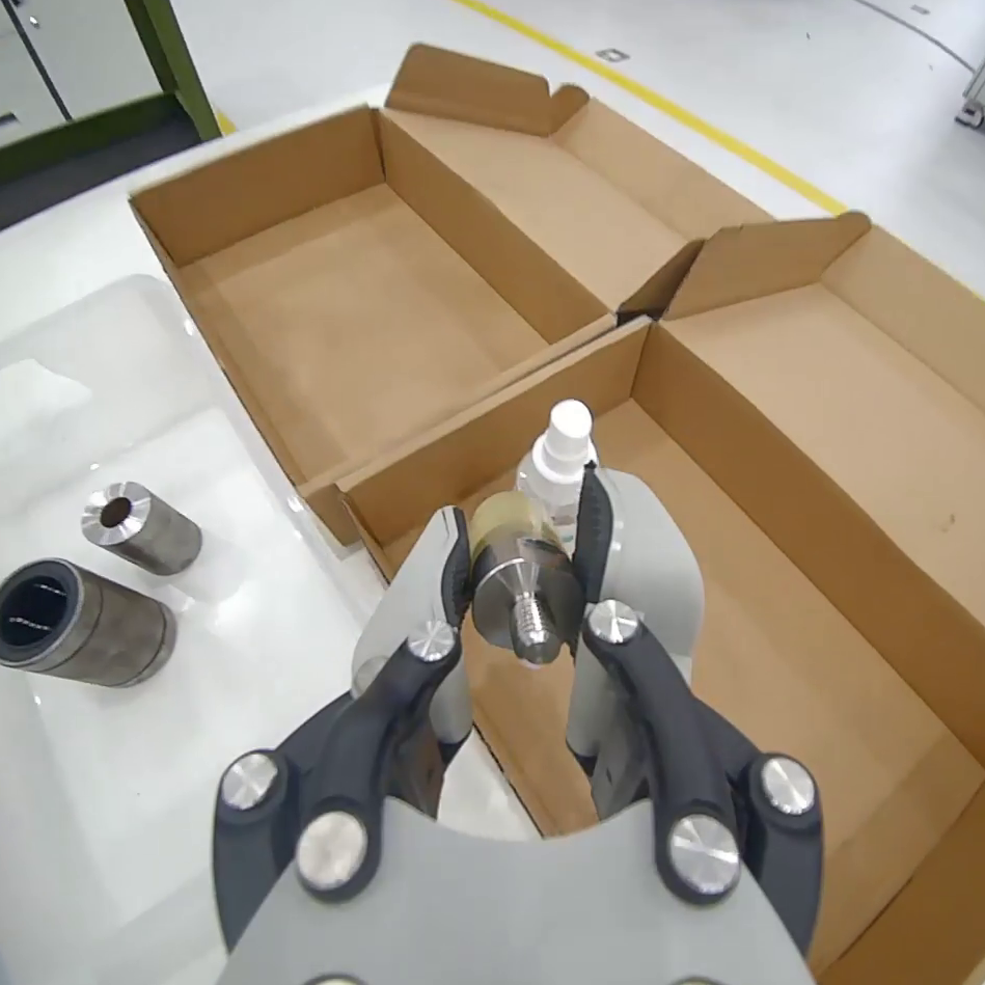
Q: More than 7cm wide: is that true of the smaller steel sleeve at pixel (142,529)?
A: No.
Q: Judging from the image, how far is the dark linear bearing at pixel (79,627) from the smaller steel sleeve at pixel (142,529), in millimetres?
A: 60mm
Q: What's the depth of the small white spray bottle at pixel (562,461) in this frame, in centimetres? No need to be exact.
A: Roughly 19cm.
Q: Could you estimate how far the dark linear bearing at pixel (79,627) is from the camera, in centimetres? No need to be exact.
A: Roughly 21cm.
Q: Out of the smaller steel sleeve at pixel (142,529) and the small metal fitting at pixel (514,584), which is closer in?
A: The small metal fitting, it seems.
